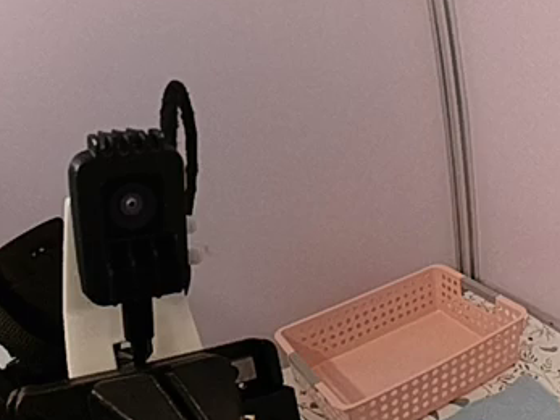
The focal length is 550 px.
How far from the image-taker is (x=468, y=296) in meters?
0.818

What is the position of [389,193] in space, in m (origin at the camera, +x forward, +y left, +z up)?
(0.874, -0.176, 0.027)

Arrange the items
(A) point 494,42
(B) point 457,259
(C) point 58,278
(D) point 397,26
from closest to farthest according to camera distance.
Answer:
1. (C) point 58,278
2. (A) point 494,42
3. (D) point 397,26
4. (B) point 457,259

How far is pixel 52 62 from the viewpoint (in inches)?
25.32

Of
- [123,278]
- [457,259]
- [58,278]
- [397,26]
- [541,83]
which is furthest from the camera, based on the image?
[457,259]

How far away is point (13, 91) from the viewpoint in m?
0.634

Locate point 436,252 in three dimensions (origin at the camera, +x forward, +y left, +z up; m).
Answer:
(0.944, -0.275, -0.076)

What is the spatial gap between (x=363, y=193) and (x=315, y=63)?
218 mm

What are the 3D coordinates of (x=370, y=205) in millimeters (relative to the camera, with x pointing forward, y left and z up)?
(868, -143, 6)

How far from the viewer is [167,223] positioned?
169mm

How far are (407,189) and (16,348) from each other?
2.431ft

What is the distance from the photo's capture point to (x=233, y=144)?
759 millimetres

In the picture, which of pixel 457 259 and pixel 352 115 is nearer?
pixel 352 115

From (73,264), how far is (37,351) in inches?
2.83

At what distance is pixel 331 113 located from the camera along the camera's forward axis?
2.623 feet

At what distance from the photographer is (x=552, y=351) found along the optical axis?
2.303ft

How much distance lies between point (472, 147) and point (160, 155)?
2.580ft

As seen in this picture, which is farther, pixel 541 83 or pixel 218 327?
pixel 218 327

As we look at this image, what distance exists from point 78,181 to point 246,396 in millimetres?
98

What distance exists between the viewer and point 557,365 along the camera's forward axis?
67.4 centimetres

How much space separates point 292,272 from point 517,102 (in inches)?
16.59

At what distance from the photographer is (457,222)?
0.931m

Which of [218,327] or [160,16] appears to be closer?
[160,16]
